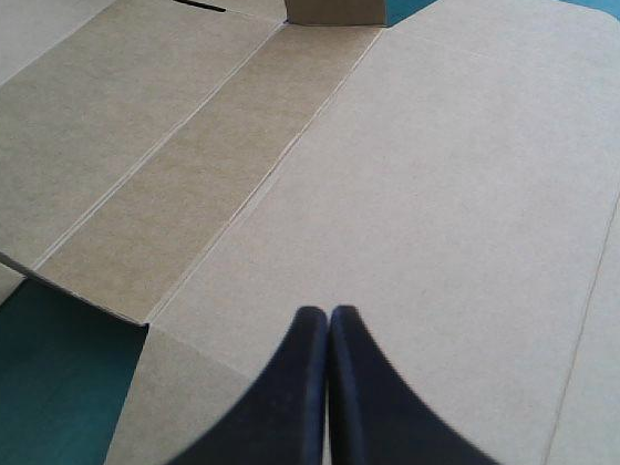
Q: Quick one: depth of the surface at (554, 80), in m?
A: 0.370 m
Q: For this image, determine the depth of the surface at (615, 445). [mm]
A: 231 mm
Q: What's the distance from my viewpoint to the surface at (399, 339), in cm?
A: 26.7 cm
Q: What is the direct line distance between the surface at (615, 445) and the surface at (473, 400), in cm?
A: 5.8 cm
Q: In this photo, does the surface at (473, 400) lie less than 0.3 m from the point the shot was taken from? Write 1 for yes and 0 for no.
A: 1
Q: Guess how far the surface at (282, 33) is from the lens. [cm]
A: 44.0 cm
